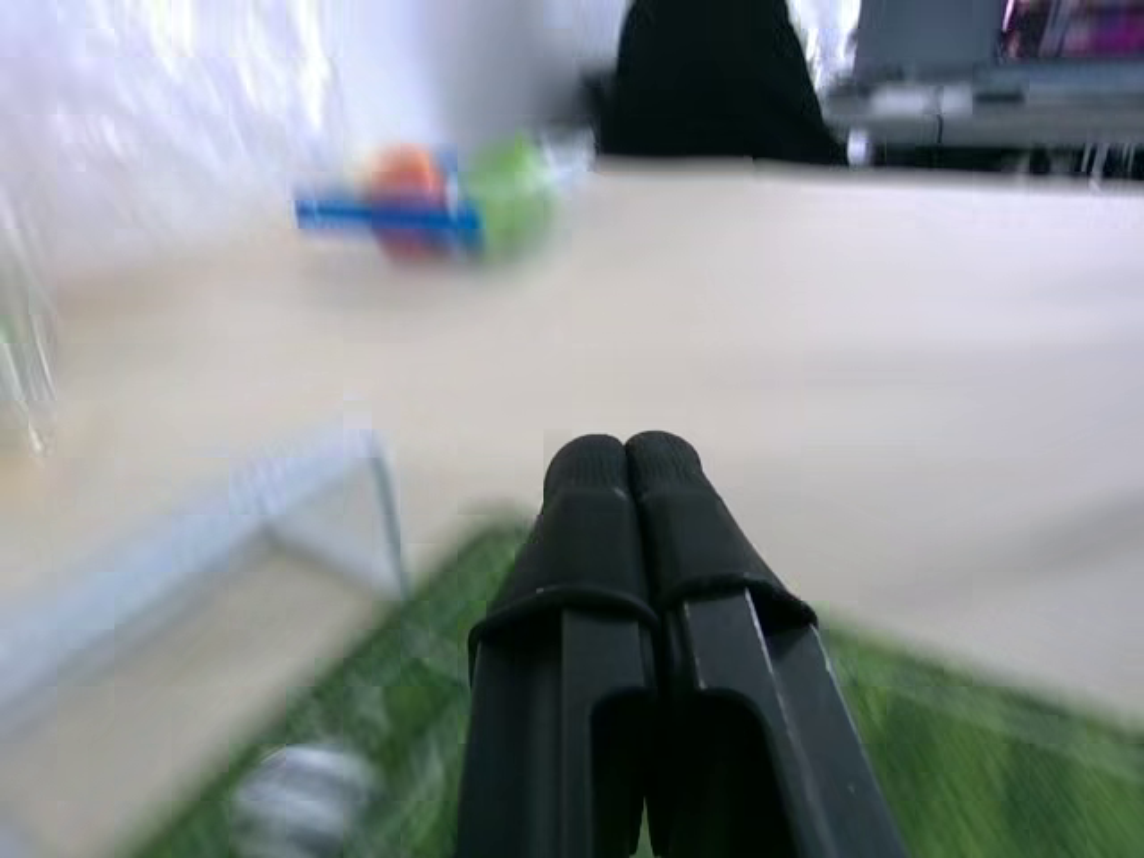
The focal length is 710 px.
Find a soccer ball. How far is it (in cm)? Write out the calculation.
Position in the image: (306, 790)
Edges: (231, 799), (372, 799)
Size in pixels = 372 - 231 = 141 px
Physical size: about 3.2 cm
Depth = focal length * physical size / size in pixels = 710 * 3.2 / 141 = 16.1 cm
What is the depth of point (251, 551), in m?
0.23
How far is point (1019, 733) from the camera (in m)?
0.15
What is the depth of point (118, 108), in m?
0.49
